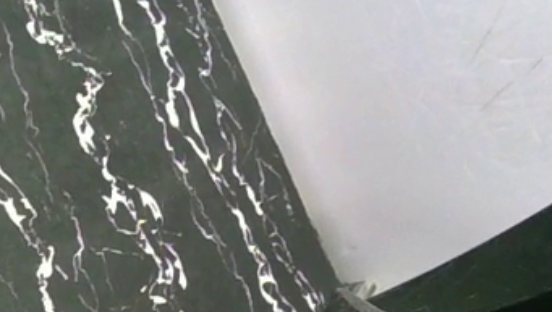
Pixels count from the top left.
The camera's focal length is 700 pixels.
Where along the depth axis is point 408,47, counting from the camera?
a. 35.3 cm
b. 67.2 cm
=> b
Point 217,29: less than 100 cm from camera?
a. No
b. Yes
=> b
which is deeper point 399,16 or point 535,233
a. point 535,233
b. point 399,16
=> b
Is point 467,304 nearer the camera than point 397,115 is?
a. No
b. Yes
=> b
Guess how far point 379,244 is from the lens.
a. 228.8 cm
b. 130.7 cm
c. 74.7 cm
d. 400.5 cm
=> c
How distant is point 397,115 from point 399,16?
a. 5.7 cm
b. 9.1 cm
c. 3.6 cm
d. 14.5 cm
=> b
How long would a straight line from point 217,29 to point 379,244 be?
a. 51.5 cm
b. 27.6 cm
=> b
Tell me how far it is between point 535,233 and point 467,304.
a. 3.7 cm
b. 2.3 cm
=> b
